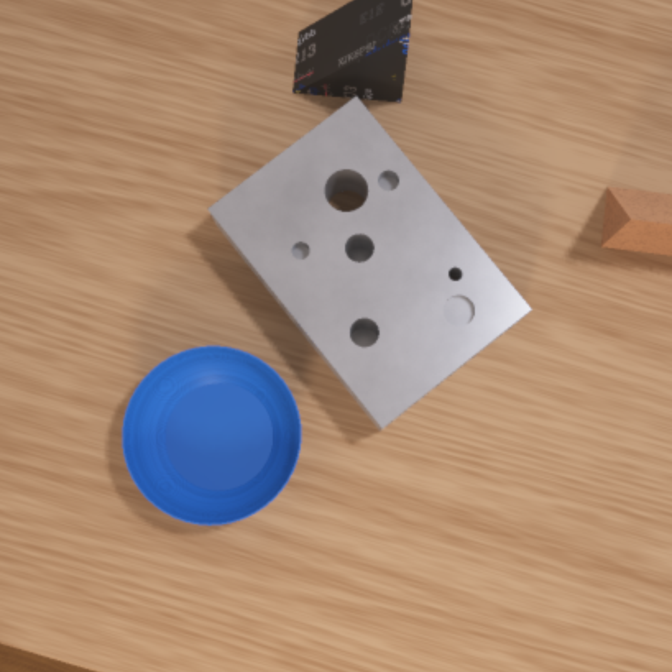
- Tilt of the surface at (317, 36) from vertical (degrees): 40°
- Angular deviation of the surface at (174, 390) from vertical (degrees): 44°
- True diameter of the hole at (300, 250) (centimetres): 1.4cm
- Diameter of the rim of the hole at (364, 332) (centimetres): 2.3cm
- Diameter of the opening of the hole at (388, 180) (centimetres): 1.6cm
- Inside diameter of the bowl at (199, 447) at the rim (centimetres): 13.3cm
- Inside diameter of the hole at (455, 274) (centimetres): 1.1cm
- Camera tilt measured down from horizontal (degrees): 81°
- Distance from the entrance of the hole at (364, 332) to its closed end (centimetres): 4.2cm
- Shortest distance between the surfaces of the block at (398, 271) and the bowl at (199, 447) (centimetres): 3.5cm
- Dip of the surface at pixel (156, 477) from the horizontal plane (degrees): 51°
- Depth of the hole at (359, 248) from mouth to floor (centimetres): 3.8cm
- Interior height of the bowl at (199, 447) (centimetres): 3.3cm
